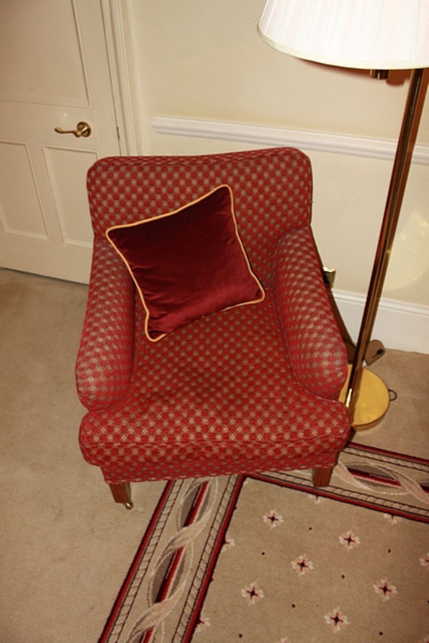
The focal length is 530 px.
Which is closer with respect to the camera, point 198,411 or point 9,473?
point 198,411

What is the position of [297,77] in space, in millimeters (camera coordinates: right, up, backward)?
(298, 874, -1911)

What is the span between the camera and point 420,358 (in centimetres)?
240

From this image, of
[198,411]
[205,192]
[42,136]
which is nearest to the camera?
[198,411]

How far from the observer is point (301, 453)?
5.21 ft

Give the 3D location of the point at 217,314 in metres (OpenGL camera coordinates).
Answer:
(0.01, 0.02, -1.89)

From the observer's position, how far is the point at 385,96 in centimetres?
186

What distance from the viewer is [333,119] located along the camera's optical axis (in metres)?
1.97

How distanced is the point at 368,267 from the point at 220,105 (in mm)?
907

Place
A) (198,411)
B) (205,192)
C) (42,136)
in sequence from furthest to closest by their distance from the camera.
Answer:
(42,136)
(205,192)
(198,411)

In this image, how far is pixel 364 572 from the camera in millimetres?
1706

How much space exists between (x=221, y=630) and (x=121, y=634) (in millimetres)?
300

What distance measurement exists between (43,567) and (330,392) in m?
1.10

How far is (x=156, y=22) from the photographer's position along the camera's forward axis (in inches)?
76.7

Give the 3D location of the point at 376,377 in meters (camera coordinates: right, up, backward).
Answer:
(0.69, -0.24, -2.26)

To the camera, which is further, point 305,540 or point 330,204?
point 330,204

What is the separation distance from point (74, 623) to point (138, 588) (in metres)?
0.21

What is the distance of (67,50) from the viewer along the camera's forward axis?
2.06m

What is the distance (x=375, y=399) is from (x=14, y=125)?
6.33ft

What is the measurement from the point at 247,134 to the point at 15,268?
5.07 ft

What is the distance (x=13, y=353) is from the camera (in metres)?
2.46

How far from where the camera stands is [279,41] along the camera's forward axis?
3.42ft
